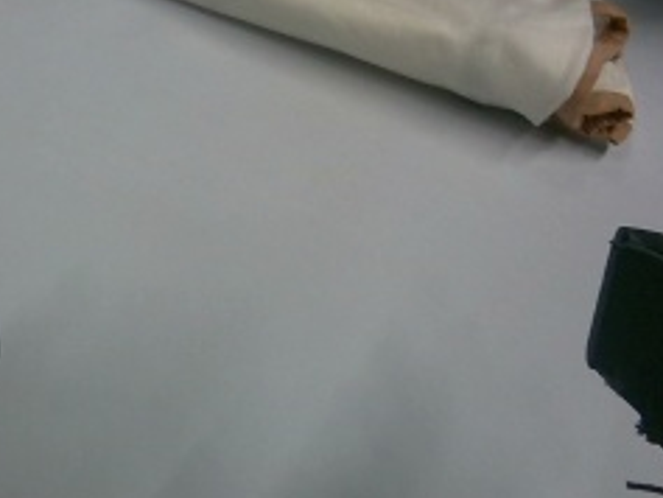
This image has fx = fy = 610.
Pixel (121, 144) appears at a camera distance of 193 millimetres.
The camera is separated from pixel (376, 412) by 154 millimetres.
From the camera's viewpoint, the closer of pixel (577, 493) and pixel (535, 158) is pixel (577, 493).
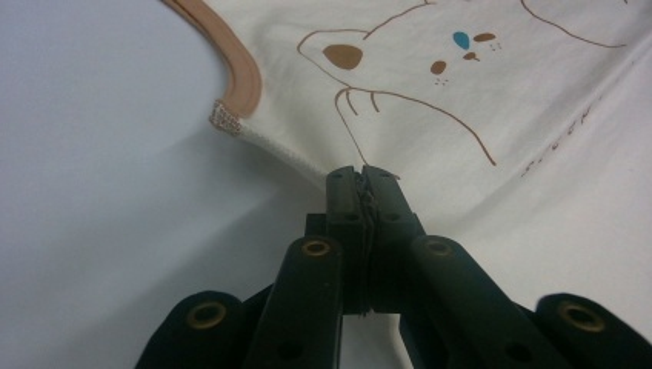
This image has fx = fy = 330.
The bodysuit seen at (475, 93) appears at a camera distance of 189 millimetres.
The camera is separated from pixel (375, 186) by 99 millimetres.
From the camera's viewpoint, the closer of pixel (296, 192) and pixel (606, 229) is pixel (296, 192).
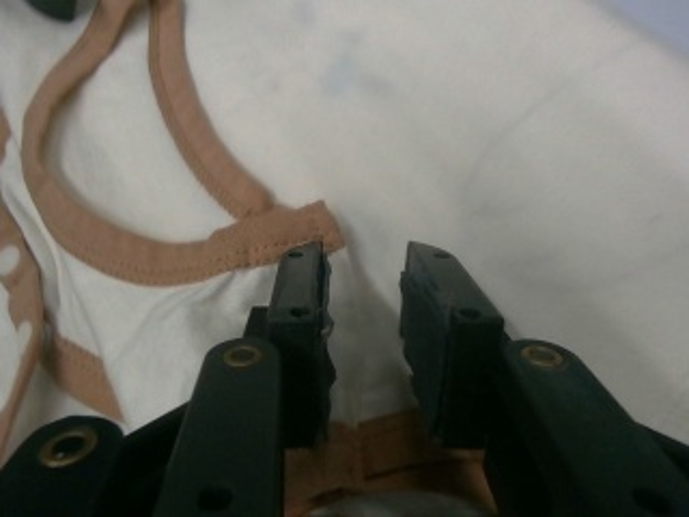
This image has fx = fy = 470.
Pixel (442, 175) appears at a camera distance of 127 millimetres.
The camera is separated from the binding seen at (186, 253) by 107 millimetres.
From the camera's viewpoint, the closer of pixel (26, 54) and pixel (324, 169) is pixel (324, 169).
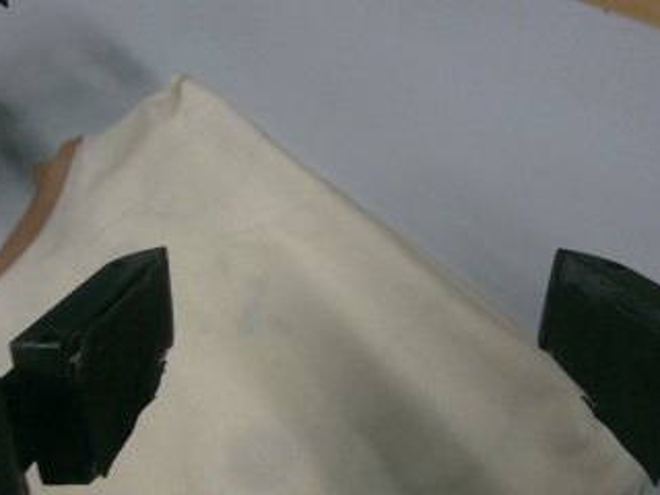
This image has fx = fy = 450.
The cream cloth seen at (287, 310) appears at a camera distance of 184 millimetres.
The camera is separated from pixel (168, 285) by 91 millimetres.
From the camera's viewpoint, the closer of pixel (277, 157) and pixel (611, 454) is pixel (611, 454).
